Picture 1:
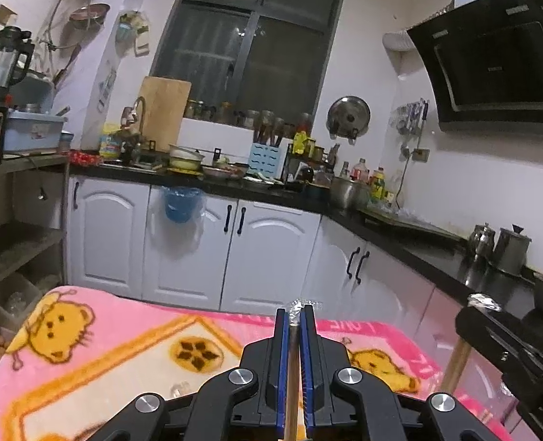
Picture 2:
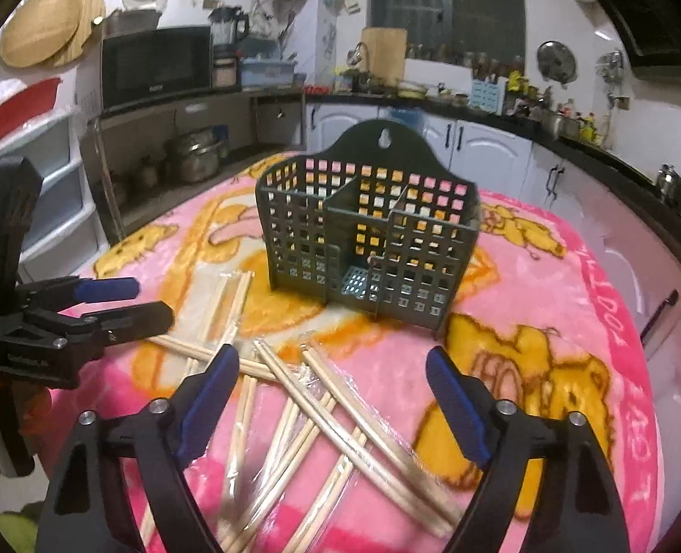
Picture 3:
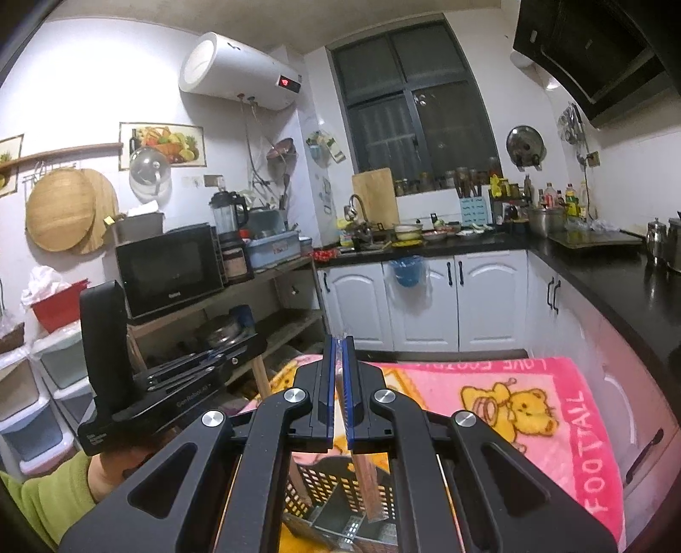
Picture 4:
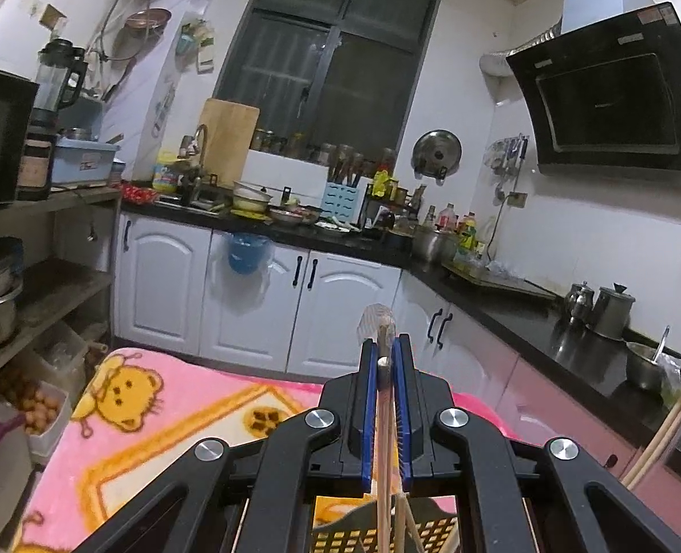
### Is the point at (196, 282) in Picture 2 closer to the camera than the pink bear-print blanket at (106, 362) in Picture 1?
yes

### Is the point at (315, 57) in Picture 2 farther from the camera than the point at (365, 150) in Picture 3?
no

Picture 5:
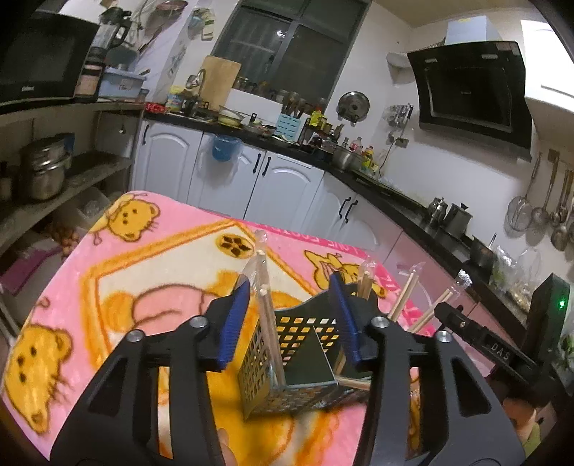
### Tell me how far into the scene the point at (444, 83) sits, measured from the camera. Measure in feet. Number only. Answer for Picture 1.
3.8

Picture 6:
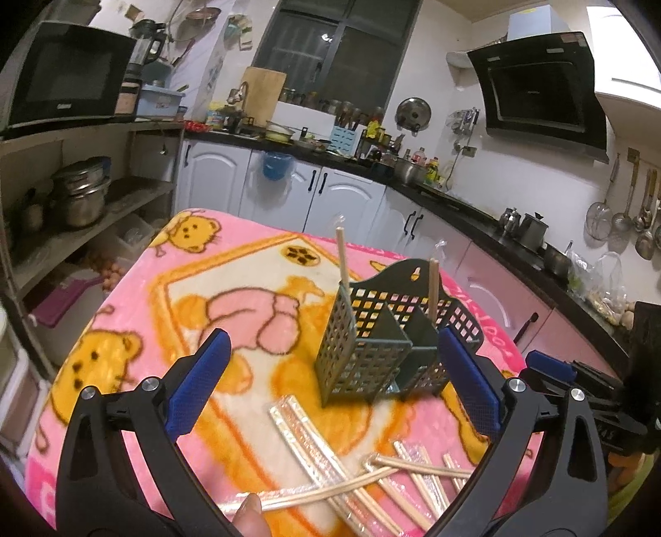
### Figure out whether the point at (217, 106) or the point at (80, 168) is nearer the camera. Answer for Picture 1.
point at (80, 168)

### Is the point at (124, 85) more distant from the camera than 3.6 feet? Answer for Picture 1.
yes

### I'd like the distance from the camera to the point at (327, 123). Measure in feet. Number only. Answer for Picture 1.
6.2

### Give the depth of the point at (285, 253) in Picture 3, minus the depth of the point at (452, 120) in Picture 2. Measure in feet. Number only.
1.1

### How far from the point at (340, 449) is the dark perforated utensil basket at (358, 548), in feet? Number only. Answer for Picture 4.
0.9

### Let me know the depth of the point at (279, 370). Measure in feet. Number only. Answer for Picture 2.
0.6

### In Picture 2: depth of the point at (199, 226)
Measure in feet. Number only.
1.3

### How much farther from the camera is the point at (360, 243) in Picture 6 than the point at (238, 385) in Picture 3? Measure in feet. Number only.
1.4

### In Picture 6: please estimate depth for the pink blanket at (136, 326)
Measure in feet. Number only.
0.8

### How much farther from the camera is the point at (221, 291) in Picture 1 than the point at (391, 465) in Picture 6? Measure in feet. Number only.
4.1

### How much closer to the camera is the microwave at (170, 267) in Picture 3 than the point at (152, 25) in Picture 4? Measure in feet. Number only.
1.2

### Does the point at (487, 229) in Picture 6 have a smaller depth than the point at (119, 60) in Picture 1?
yes

